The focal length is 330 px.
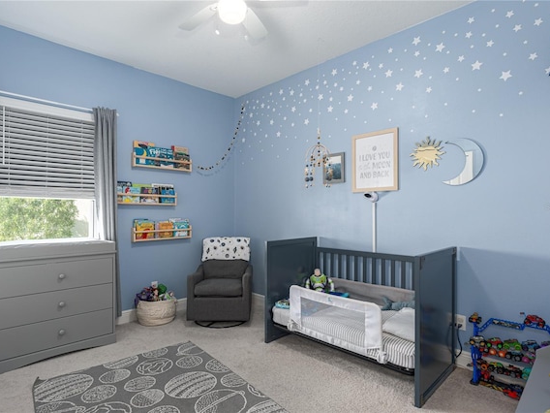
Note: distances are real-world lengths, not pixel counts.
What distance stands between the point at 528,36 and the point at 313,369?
272 centimetres

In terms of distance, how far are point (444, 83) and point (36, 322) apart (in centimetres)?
364

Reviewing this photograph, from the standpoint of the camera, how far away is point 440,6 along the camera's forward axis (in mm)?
2449

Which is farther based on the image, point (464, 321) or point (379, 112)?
point (379, 112)

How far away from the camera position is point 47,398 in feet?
6.59

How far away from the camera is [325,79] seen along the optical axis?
334cm

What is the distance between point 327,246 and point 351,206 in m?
0.50

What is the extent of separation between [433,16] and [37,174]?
3.59m

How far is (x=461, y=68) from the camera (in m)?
2.46

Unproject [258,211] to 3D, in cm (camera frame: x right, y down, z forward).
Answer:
(-21, 7, 408)

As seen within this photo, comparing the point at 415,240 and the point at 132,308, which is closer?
the point at 415,240

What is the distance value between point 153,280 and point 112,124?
5.61 ft

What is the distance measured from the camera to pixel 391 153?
2.83 m

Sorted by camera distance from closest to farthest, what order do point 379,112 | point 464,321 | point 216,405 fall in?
point 216,405, point 464,321, point 379,112

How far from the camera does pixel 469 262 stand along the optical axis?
95.8 inches

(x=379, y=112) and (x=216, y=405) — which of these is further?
(x=379, y=112)

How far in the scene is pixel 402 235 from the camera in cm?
278

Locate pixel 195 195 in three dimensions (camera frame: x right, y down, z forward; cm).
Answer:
(-98, -14, 398)

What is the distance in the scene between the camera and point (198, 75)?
363 centimetres

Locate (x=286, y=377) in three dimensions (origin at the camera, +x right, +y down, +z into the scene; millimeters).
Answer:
(78, 1202, 2292)

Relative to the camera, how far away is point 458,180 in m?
2.47

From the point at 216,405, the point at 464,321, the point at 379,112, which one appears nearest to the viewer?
the point at 216,405

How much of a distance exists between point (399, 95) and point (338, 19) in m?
0.80
